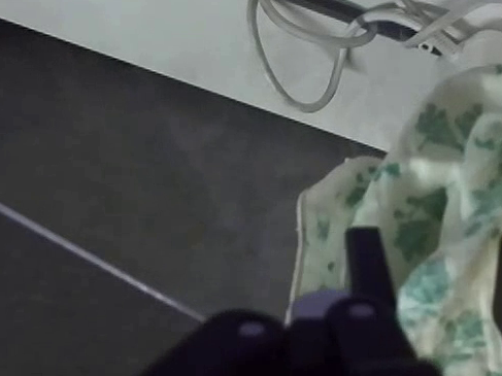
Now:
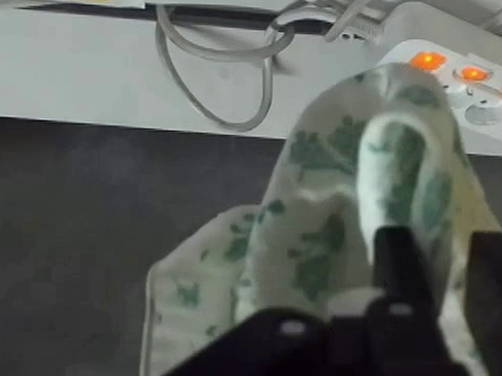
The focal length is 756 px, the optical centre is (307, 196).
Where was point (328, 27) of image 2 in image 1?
[410, 34]
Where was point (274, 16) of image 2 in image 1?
[362, 12]
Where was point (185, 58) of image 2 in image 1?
[270, 28]
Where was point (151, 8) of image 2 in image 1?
out of view
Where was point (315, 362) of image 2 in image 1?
on the gripper
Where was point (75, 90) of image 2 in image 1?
[151, 35]
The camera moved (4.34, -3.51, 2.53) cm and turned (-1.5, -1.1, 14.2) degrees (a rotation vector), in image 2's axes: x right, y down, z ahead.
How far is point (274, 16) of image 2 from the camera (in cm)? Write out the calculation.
Same point in image 1: (362, 12)
Lens distortion: small
Corrected for the turn = (362, 12) rotated by (1.5, 1.1, -14.2) degrees = (327, -19)
Disparity in x = 327 - 274 = 53 px
Pixels from centre = 327 - 307 = 20 px
Depth = (focal length · move right - pixels from centre · move ahead) / disparity = (756 · 4.34 - 20 · 2.53) / 53 = (3281.04 - 50.6) / 53 = 3230.44 / 53 = 61.0 cm
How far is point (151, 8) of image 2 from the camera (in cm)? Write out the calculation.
Same point in image 1: out of view, so can't triangulate
Estimated depth ≈ 60.6 cm
